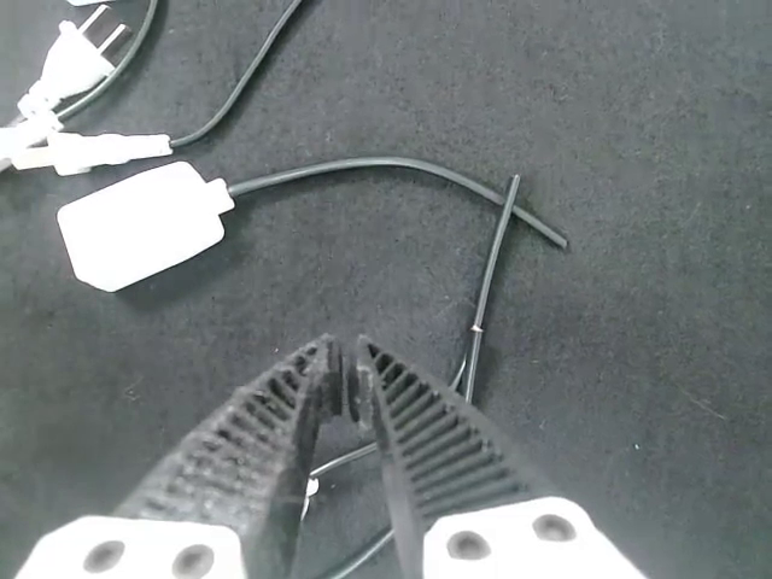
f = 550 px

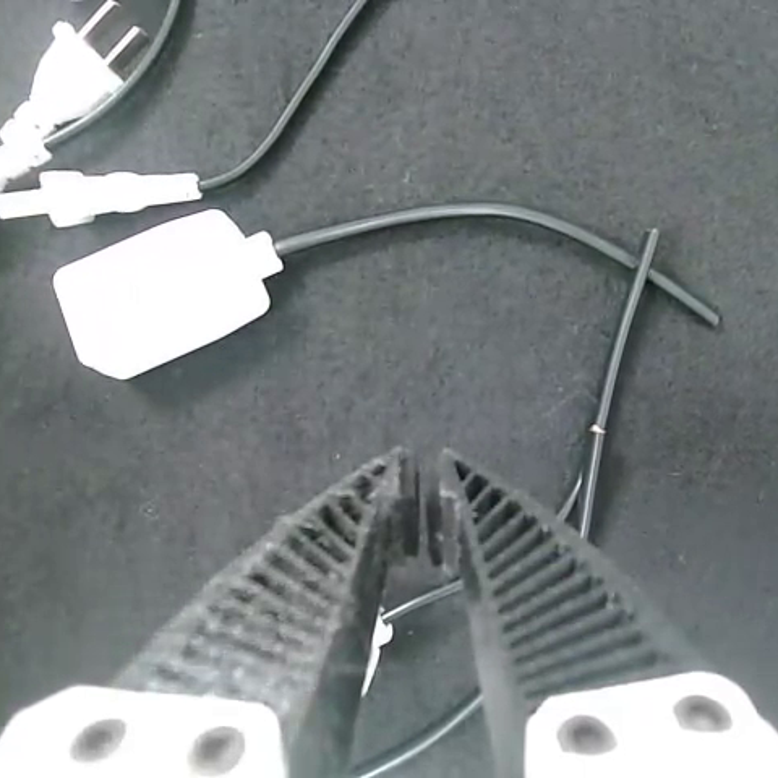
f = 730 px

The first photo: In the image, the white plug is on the left.
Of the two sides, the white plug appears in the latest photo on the left.
